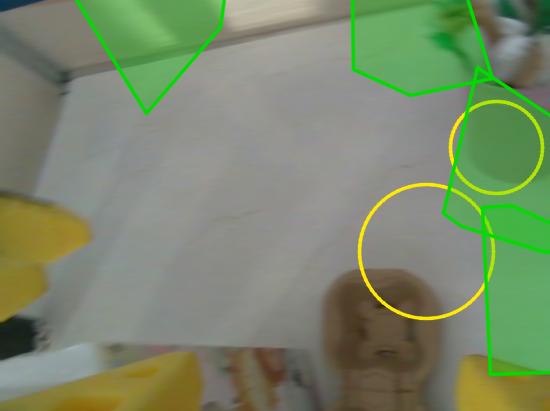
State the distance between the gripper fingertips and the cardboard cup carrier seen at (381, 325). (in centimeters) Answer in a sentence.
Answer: Measured at the fingertips, my distance to the cardboard cup carrier seen at (381, 325) is 32.2 cm.
